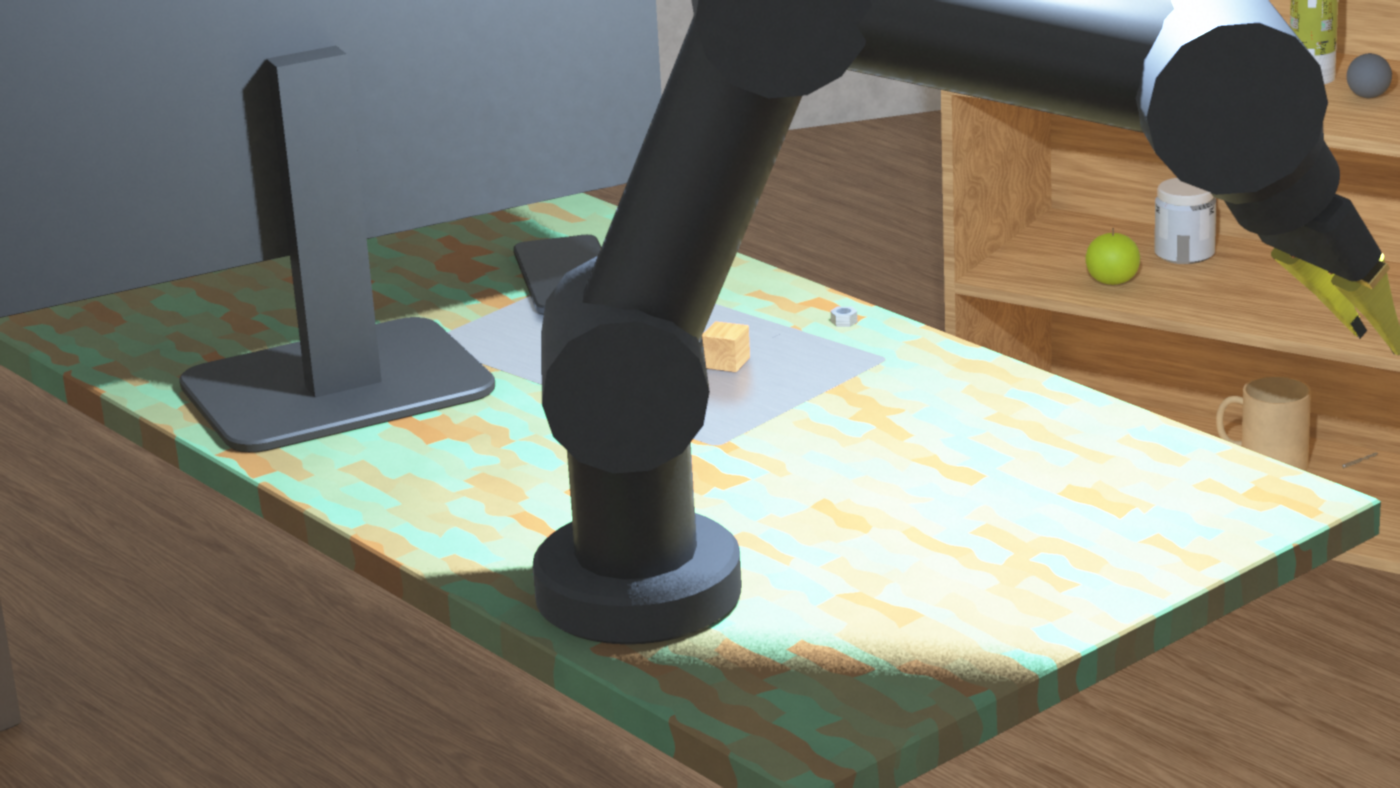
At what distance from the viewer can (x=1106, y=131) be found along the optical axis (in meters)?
4.13

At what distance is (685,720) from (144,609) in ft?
7.15

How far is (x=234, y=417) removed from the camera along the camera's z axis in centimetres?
227.1

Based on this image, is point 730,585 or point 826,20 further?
point 730,585

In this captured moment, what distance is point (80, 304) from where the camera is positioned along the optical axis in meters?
2.52

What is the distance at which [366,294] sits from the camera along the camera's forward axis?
228.5 cm

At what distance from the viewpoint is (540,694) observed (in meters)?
3.64

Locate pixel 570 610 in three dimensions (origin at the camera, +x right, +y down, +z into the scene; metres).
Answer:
(-0.085, 0.142, 1.937)

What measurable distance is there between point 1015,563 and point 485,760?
5.249ft

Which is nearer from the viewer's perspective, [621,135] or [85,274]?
[85,274]

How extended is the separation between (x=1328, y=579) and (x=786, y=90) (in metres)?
2.19

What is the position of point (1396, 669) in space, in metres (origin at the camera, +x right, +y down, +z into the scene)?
(0.849, 0.336, 3.589)

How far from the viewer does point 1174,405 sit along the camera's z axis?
4.25m

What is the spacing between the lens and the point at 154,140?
2192 millimetres

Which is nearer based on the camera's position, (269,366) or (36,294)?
(36,294)

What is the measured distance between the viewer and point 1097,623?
1929 millimetres

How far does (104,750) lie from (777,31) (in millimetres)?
2059
